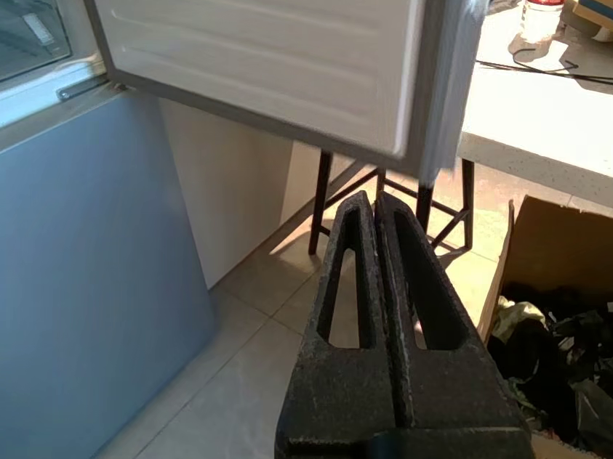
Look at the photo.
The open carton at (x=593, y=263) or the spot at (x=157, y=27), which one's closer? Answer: The spot at (x=157, y=27)
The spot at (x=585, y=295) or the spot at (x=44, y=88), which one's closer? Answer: The spot at (x=44, y=88)
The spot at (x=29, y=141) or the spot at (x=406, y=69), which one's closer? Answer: The spot at (x=406, y=69)
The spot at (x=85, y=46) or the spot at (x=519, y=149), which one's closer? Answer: The spot at (x=519, y=149)
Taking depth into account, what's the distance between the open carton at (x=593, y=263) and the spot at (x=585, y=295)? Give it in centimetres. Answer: 10.0 centimeters
